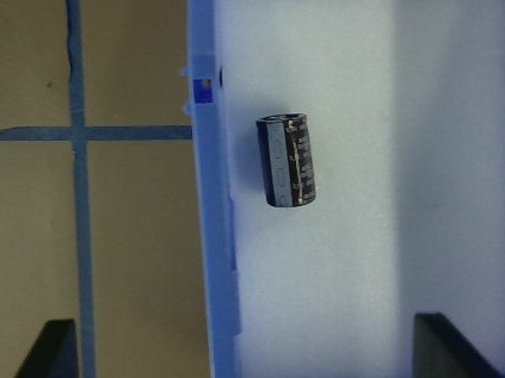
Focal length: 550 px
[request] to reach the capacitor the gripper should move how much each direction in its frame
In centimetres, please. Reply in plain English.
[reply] 3.9 cm to the right, 3.6 cm up and 18.7 cm forward.
